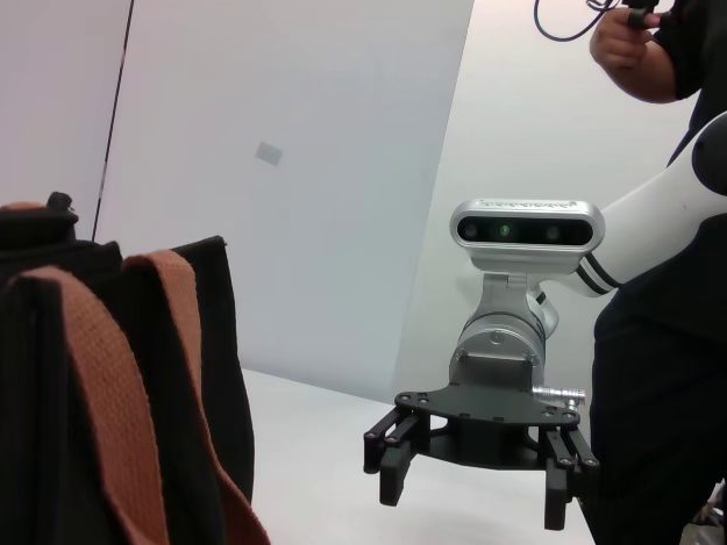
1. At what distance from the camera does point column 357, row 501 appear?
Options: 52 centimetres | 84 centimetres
52 centimetres
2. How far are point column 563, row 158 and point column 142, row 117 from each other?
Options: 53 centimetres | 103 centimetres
103 centimetres
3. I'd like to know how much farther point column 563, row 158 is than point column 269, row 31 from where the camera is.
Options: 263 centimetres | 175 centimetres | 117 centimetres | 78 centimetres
78 centimetres
